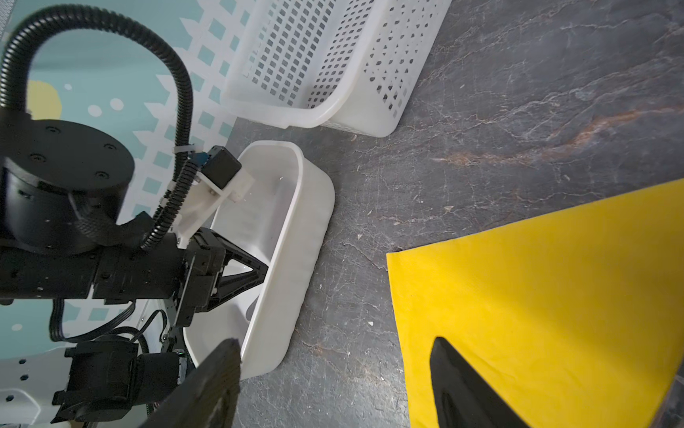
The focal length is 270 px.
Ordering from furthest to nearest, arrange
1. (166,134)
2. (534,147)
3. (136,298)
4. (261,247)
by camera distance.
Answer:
(166,134)
(261,247)
(136,298)
(534,147)

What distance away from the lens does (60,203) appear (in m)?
0.15

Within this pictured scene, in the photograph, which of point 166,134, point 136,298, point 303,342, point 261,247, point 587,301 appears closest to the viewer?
point 587,301

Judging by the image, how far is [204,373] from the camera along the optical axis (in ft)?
0.25

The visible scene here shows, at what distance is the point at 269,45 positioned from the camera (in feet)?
1.18

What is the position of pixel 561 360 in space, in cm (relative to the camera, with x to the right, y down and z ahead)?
(12.1, 7.5, 15.3)

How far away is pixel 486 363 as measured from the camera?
6.86 inches

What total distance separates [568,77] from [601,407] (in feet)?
0.61

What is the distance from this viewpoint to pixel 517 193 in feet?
0.62

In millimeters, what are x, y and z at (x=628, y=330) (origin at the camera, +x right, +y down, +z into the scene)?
(144, 55, 140)

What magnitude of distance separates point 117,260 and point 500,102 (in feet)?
1.06

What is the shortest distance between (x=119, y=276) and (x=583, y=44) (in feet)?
1.23

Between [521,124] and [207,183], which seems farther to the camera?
[207,183]

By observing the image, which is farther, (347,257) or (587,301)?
(347,257)

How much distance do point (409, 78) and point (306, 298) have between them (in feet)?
0.77

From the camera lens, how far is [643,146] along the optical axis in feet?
0.50

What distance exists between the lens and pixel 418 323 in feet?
0.68

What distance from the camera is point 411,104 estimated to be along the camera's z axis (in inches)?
10.56

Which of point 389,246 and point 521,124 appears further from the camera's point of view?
point 389,246

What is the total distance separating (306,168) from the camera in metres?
0.26

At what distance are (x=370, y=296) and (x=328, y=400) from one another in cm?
9.6

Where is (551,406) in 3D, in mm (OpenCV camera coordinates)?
(114, 97, 151)

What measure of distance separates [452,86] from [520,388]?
0.720ft
